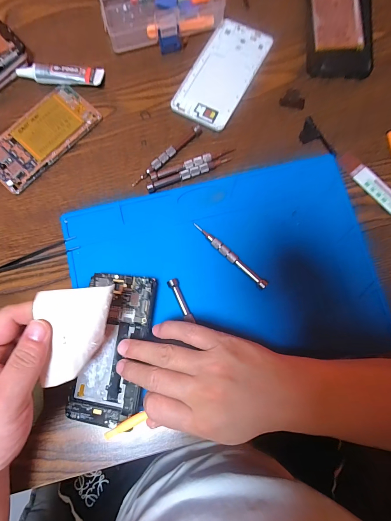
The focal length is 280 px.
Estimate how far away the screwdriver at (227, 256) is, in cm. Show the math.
Edges: (193, 224), (265, 287)
Real size across the line of sight: about 10.4 cm
Size in the image = sqrt((265 - 193)^2 + (287 - 224)^2) = 96 px
Distance = focal length * real size / size in the image = 280 * 10.4 / 96 = 30.3 cm
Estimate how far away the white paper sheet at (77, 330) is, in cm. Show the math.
Edges: (70, 288), (70, 381)
Real size across the line of sight: about 7.5 cm
Size in the image = 381 - 288 = 93 px
Distance = focal length * real size / size in the image = 280 * 7.5 / 93 = 22.6 cm
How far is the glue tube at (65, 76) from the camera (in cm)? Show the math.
Edges: (15, 72), (104, 78)
Real size across the line of sight: about 11.0 cm
Size in the image = sqrt((104 - 15)^2 + (78 - 72)^2) = 89 px
Distance = focal length * real size / size in the image = 280 * 11.0 / 89 = 34.6 cm
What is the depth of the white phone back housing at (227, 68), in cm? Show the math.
Edges: (250, 27), (193, 121)
Real size across the line of sight: about 13.6 cm
Size in the image = sqrt((250 - 193)^2 + (121 - 27)^2) = 110 px
Distance = focal length * real size / size in the image = 280 * 13.6 / 110 = 34.6 cm
